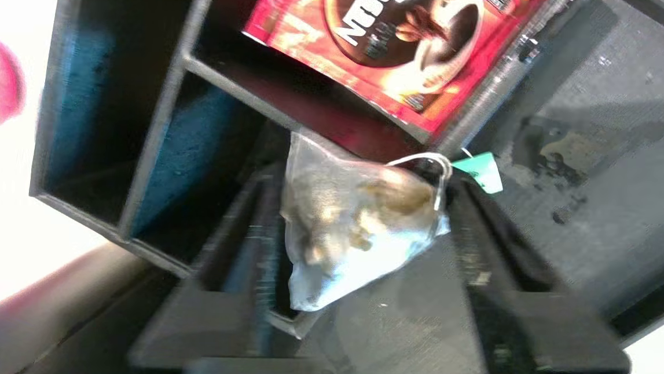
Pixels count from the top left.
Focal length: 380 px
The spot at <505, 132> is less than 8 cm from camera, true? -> nope
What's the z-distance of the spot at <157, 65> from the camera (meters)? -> 0.147 m
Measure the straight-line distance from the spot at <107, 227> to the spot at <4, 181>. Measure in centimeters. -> 23.2 cm
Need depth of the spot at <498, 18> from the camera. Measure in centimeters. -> 12.4 cm
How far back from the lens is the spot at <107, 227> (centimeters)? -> 14.4 cm
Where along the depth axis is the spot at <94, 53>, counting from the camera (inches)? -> 4.8 in
